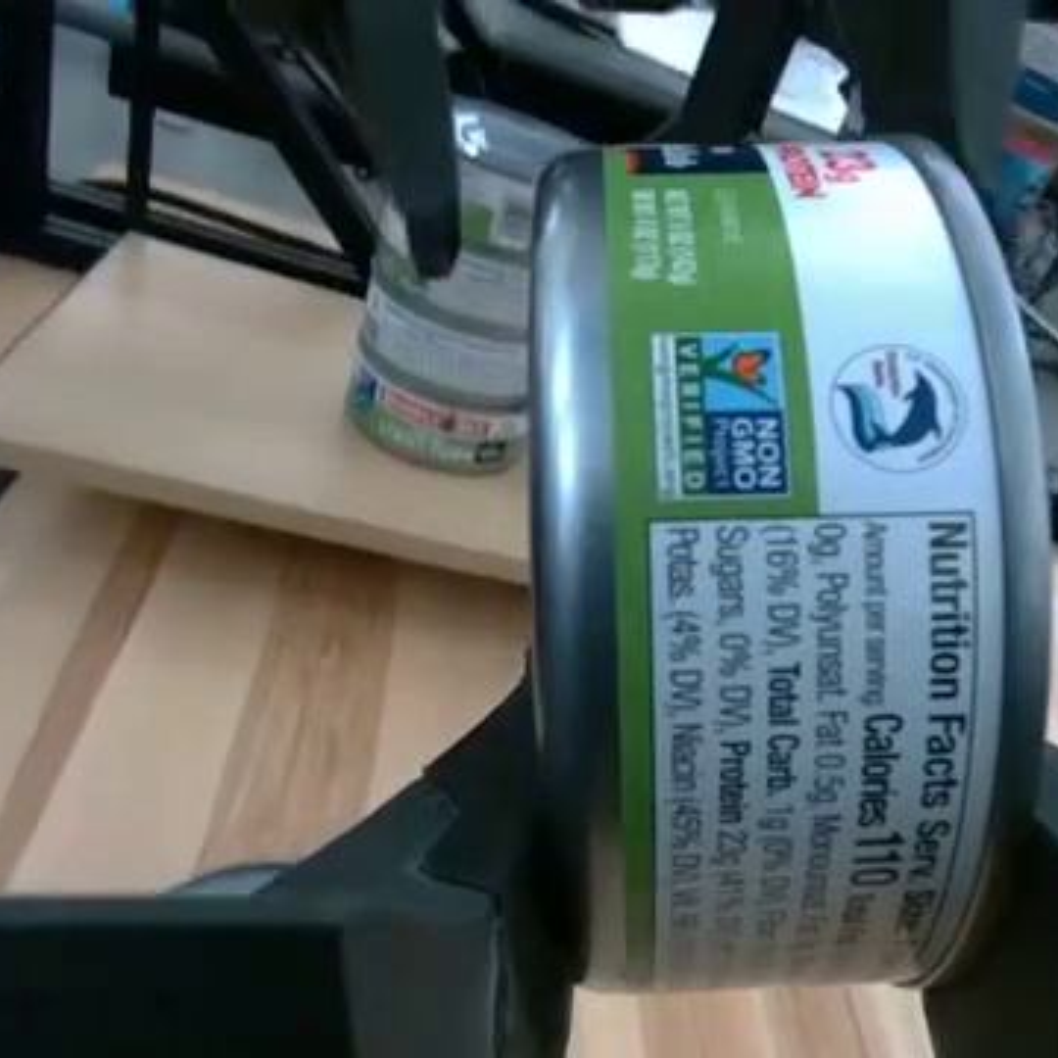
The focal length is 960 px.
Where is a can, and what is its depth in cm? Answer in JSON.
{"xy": [792, 524], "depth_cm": 6.5}
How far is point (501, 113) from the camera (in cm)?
32.8
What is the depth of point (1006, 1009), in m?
0.07
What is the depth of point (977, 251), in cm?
6.9
